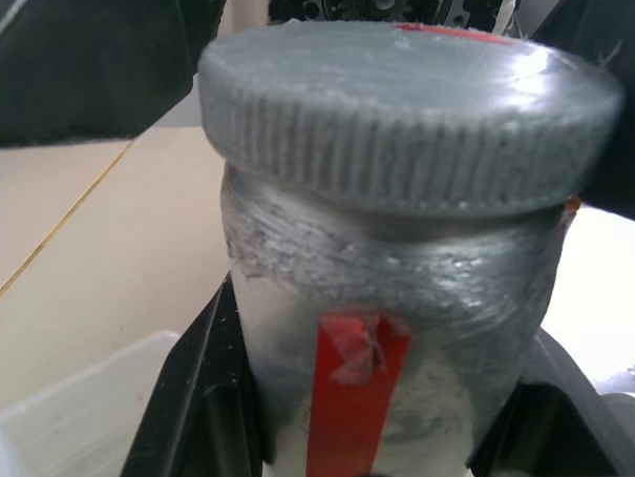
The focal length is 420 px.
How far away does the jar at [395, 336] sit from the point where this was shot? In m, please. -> 0.055 m.
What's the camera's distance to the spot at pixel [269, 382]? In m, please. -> 0.061 m.
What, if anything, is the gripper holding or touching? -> A silvery container with a grey ridged lid.
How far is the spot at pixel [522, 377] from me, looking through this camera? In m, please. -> 0.062 m.
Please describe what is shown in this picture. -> The picture shows a close view of a scuffed, silvery container with a ridged grey lid and a strip of red tape on its side, positioned between black gripper parts above a pale surface, with a translucent plastic container at the lower left.
